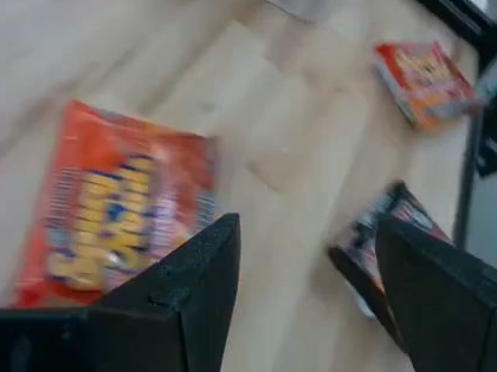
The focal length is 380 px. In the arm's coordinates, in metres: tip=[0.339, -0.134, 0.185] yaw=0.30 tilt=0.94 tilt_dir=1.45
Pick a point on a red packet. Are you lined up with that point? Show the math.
Red packet: pixel (118, 219)
Spot straight below the gripper: (155, 304)
Offset right in the image ≈ -0.036 m
Offset up in the image ≈ 0.044 m
Image right, in the arm's axes = (cos(yaw), sin(yaw)) = (cos(0.30), sin(0.30)) = (0.955, 0.296)
Image up, in the arm's axes = (-sin(yaw), cos(yaw)) = (-0.296, 0.955)
Move = offset right · image right + offset up · image up = -0.036 · (0.955, 0.296) + 0.044 · (-0.296, 0.955) = (-0.047, 0.031) m
New position = tip + move = (0.339, -0.134) + (-0.047, 0.031) = (0.292, -0.103) m
Length of the move = √((-0.047)² + 0.031²) = 0.056 m
Lined up (within 0.02 m)? 0.056 ≥ 0.02, so no
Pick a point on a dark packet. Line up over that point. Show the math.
Dark packet: pixel (366, 234)
Spot straight below the gripper: (155, 304)
Offset right in the image ≈ 0.163 m
Offset up in the image ≈ 0.063 m
Image right, in the arm's axes = (cos(yaw), sin(yaw)) = (cos(0.30), sin(0.30)) = (0.955, 0.296)
Image up, in the arm's axes = (-sin(yaw), cos(yaw)) = (-0.296, 0.955)
Move = offset right · image right + offset up · image up = 0.163 · (0.955, 0.296) + 0.063 · (-0.296, 0.955) = (0.137, 0.108) m
New position = tip + move = (0.339, -0.134) + (0.137, 0.108) = (0.476, -0.026) m
Length of the move = √(0.137² + 0.108²) = 0.174 m
Already lined up (within 0.02 m)? 0.174 ≥ 0.02, so no
